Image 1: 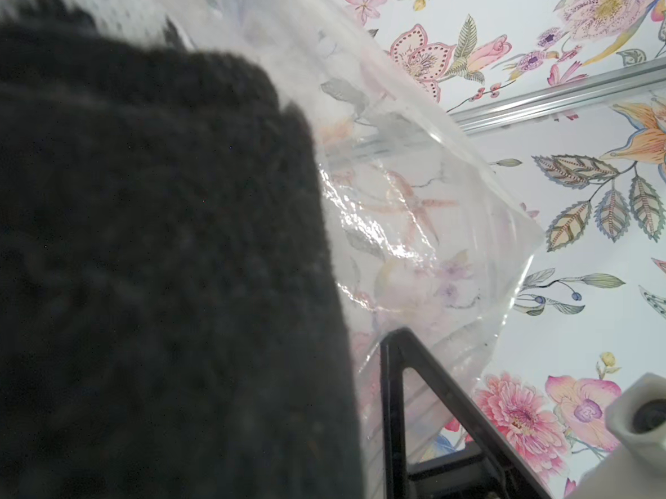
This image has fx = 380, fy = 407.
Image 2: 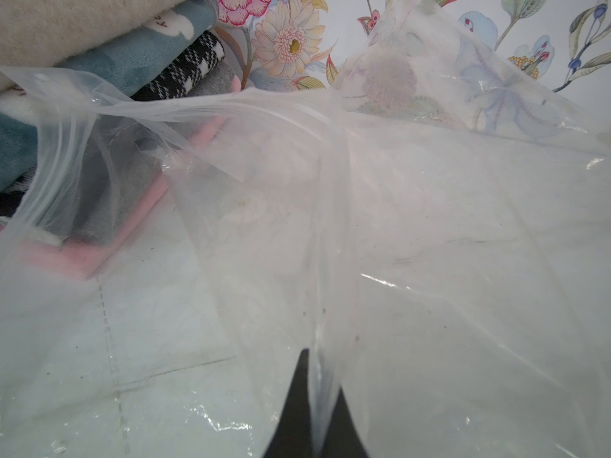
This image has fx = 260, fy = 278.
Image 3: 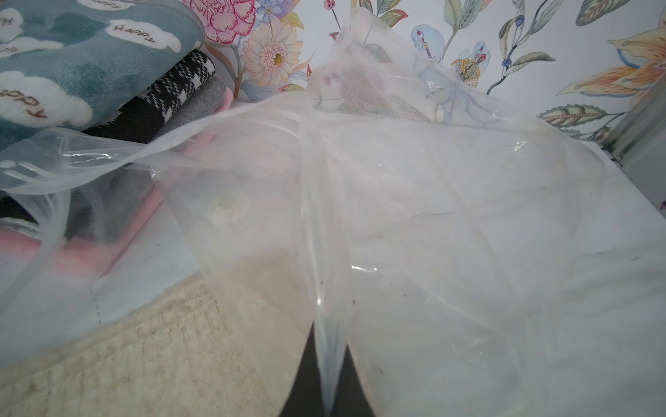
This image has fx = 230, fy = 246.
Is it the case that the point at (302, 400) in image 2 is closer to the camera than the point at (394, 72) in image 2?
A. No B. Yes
B
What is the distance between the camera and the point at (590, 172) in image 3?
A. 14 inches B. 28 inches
A
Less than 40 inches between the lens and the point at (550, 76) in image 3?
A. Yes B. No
A
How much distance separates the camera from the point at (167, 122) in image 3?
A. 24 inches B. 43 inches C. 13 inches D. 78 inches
C
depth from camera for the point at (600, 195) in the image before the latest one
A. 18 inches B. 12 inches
B
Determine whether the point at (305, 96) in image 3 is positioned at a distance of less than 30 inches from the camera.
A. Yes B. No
A
